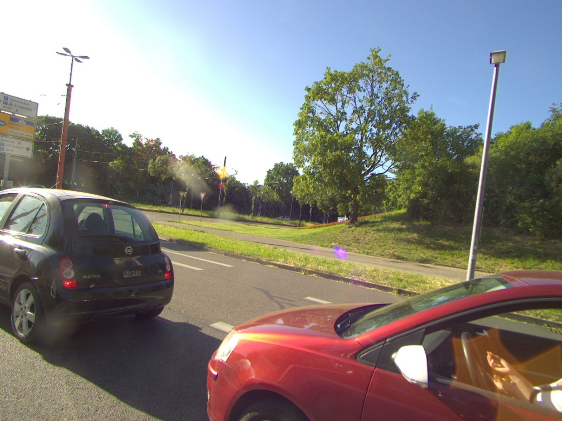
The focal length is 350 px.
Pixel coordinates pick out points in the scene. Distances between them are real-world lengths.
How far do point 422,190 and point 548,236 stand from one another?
6.88 metres

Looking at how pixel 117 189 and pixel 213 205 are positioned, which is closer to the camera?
pixel 117 189

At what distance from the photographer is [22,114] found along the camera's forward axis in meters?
19.9

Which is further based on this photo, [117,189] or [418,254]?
[117,189]

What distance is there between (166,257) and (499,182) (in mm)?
20423

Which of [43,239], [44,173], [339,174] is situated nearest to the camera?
[43,239]

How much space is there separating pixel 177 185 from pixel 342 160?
60057mm

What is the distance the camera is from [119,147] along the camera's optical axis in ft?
253

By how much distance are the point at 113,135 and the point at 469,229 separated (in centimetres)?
7294

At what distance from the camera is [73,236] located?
3430 millimetres

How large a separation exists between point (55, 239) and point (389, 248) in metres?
17.4

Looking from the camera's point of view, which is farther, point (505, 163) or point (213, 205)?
point (213, 205)

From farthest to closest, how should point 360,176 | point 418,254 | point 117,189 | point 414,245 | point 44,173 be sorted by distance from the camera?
point 117,189 → point 44,173 → point 360,176 → point 414,245 → point 418,254

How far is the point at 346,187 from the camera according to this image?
22764 millimetres

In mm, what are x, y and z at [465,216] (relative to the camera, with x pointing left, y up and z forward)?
(-10168, -323, 19629)

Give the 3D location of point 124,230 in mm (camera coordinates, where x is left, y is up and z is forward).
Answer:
(1810, -224, 3932)

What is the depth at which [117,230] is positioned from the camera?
3.83 metres

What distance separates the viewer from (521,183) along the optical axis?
19740 mm

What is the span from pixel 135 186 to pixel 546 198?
66.6m

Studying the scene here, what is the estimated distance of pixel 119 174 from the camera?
7198 cm

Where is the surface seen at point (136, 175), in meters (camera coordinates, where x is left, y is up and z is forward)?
(30.82, 7.09, 72.79)

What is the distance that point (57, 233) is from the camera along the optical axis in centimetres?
338

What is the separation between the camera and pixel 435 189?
68.9 feet
